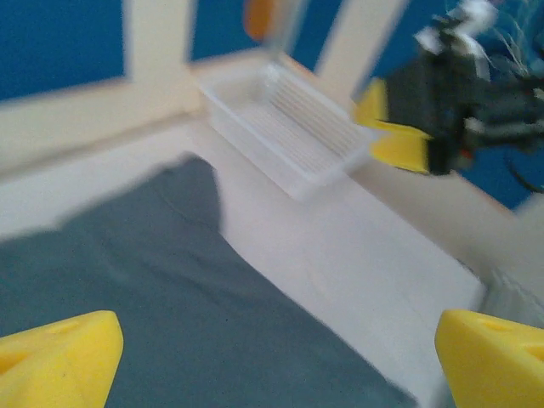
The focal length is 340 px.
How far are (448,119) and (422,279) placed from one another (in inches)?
18.77

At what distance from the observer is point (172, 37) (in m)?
0.59

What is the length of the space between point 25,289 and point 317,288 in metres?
0.42

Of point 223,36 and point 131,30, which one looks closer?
point 131,30

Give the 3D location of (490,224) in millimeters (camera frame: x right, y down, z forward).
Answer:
(458, 45, 698)

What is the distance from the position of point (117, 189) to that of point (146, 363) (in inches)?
11.59

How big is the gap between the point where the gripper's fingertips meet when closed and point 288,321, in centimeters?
43.7

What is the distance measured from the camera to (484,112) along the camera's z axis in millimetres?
254

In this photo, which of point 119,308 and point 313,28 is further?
point 313,28

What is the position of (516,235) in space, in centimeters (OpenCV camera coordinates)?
(49.8, 6.6, 67.5)

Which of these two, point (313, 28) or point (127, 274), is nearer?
point (127, 274)

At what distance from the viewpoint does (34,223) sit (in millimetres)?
487

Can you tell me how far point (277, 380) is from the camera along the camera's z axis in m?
0.44

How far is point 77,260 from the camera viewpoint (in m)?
0.47

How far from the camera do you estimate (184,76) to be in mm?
670

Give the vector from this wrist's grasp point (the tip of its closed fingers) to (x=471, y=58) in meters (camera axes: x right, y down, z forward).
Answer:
(0.148, -0.144, 0.156)

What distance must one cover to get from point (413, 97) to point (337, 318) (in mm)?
388

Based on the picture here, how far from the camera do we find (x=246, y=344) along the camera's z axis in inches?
18.28

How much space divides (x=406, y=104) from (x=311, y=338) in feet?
1.22

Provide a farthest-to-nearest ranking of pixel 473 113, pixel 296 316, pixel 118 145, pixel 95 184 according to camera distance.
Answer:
1. pixel 118 145
2. pixel 95 184
3. pixel 296 316
4. pixel 473 113

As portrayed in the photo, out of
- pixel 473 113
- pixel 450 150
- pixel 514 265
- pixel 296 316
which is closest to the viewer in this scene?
pixel 473 113

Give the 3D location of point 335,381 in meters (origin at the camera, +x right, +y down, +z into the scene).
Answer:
(0.088, 0.248, 0.463)

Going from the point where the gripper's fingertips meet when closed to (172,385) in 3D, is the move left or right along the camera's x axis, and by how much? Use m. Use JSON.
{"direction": "left", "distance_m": 0.123}

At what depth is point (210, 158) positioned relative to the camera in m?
0.69

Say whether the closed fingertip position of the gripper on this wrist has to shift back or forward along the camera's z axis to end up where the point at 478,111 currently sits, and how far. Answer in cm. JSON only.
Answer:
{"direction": "forward", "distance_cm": 15.9}

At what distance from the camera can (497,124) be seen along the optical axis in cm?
25.8

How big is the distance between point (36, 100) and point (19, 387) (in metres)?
0.55
